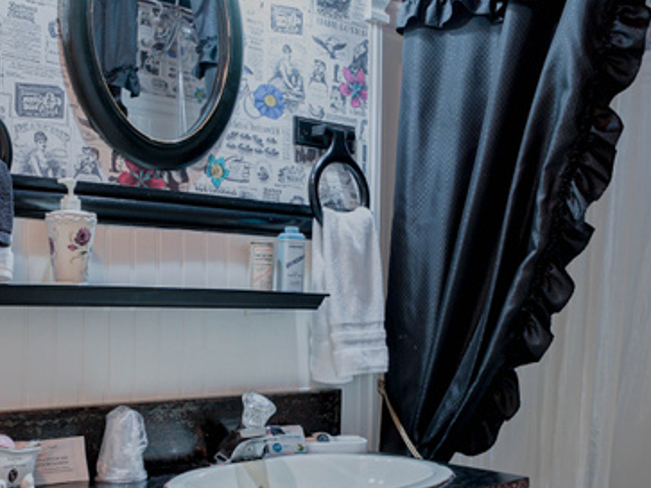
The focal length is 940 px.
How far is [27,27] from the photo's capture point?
1.76m

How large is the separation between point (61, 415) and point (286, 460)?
46cm

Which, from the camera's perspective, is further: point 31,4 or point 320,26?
point 320,26

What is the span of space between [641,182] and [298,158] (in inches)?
37.9

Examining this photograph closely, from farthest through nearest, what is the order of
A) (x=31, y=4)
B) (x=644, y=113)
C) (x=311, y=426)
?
(x=644, y=113), (x=311, y=426), (x=31, y=4)

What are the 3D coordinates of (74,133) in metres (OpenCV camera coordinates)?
(-0.48, -0.20, 1.81)

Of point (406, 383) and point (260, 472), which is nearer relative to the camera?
point (260, 472)

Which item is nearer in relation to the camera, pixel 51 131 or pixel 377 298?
pixel 51 131

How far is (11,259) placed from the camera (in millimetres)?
1617

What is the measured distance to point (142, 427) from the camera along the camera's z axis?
178 centimetres

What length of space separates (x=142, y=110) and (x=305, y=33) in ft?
1.71

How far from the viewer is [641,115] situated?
2473 mm

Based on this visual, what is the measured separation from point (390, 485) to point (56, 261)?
0.77 m

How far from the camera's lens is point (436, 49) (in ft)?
7.48

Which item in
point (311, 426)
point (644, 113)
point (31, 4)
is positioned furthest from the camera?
point (644, 113)

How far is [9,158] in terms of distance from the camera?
169 cm

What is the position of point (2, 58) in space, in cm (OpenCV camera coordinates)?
(-58, -33, 173)

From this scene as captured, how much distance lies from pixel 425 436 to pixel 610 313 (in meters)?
0.51

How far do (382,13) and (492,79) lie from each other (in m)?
0.42

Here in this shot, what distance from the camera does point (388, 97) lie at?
2.48 metres

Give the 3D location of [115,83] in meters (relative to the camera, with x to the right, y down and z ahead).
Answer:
(-0.41, -0.31, 1.87)

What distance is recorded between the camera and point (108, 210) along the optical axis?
183cm

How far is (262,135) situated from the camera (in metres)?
2.14
